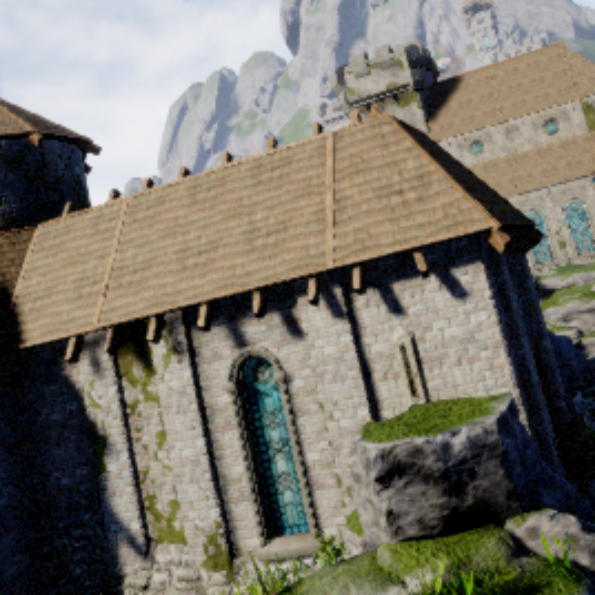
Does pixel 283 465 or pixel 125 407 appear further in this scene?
pixel 125 407

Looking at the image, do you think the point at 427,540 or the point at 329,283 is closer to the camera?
the point at 427,540

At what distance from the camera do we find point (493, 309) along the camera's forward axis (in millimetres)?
13987

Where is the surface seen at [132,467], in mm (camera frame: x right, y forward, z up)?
(-3654, 17595, -3630)

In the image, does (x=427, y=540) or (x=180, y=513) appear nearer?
(x=427, y=540)

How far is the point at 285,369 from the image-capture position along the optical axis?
16.0m

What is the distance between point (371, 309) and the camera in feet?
49.3

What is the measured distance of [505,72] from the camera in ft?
180

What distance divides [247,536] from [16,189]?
11.3 m

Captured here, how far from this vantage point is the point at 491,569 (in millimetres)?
10934

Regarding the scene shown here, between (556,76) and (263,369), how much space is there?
1786 inches

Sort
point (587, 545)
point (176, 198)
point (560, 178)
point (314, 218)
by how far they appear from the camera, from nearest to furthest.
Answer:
1. point (587, 545)
2. point (314, 218)
3. point (176, 198)
4. point (560, 178)

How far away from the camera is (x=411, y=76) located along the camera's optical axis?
55.0 metres

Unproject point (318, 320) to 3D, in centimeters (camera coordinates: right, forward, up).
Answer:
(49, 1535, -38)

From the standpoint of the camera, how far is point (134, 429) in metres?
17.7

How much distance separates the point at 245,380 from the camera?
16770 mm

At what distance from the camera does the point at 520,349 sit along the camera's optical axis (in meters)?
14.4

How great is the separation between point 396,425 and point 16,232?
13200 mm

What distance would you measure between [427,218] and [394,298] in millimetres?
1828

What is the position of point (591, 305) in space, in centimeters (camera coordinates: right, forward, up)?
(1538, 3657, -27)

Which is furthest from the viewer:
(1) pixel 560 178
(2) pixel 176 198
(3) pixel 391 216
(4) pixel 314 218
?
(1) pixel 560 178

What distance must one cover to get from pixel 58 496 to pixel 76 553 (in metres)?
1.37

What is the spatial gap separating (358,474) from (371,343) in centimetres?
354
